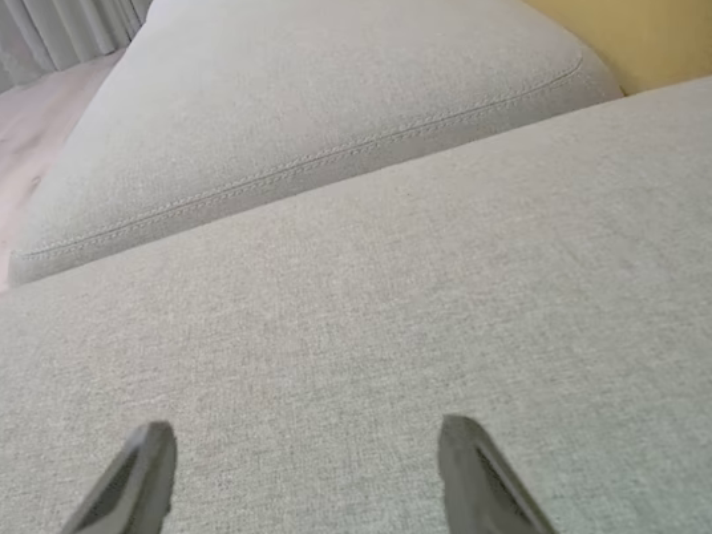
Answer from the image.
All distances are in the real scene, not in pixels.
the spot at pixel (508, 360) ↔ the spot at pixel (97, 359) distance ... 0.168 m
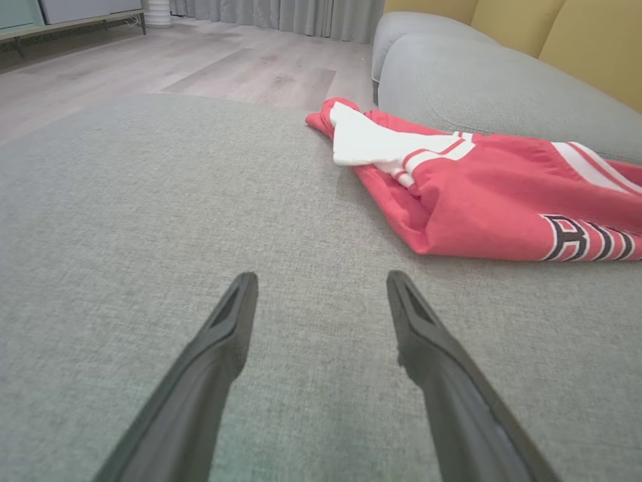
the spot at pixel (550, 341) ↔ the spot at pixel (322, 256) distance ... 0.116 m
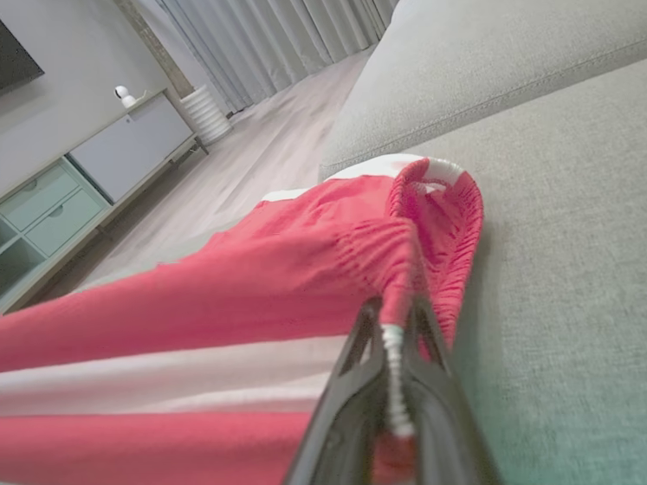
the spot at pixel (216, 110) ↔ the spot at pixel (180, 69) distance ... 0.402 m
